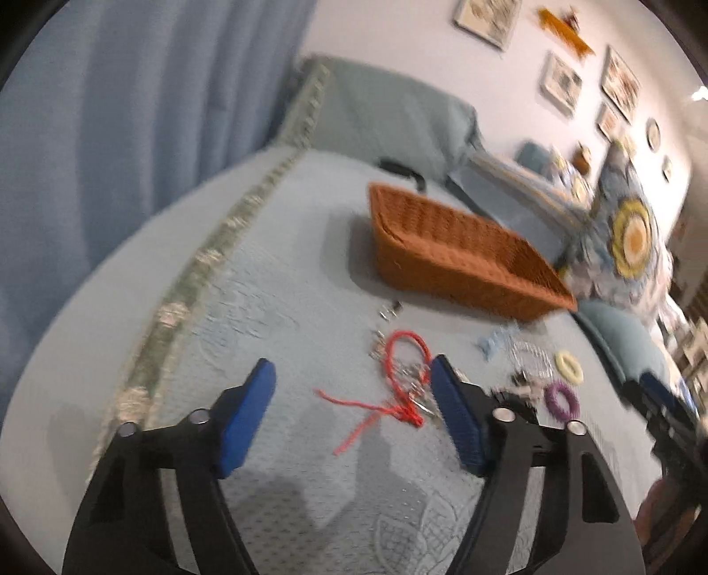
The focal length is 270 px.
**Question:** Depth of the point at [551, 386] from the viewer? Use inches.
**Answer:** 8.4

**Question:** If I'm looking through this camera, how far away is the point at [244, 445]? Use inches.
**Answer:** 2.8

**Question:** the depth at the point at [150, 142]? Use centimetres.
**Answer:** 28.9

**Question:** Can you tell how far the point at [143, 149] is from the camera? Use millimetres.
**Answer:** 280

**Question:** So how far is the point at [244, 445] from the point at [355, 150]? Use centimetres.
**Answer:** 111.9

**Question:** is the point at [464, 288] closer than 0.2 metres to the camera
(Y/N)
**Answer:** N

